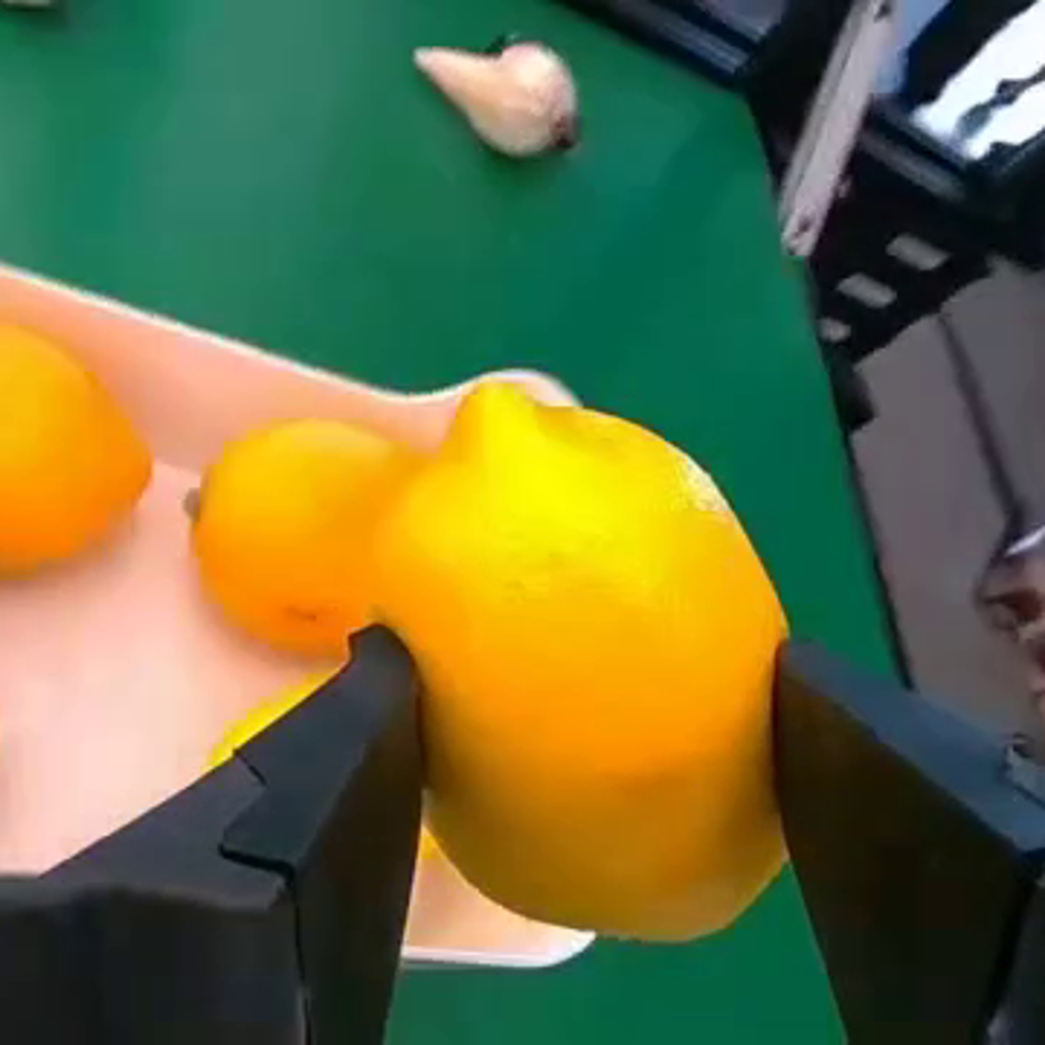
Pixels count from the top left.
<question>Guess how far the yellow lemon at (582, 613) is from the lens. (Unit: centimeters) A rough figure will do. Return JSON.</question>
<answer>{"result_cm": 9}</answer>
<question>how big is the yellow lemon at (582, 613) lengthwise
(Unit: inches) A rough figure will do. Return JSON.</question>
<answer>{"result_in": 2}</answer>
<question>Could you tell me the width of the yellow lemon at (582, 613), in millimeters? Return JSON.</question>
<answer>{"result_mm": 37}</answer>
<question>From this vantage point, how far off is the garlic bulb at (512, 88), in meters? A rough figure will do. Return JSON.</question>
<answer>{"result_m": 0.39}</answer>
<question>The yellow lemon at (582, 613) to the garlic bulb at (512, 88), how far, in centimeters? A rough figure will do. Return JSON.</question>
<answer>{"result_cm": 36}</answer>
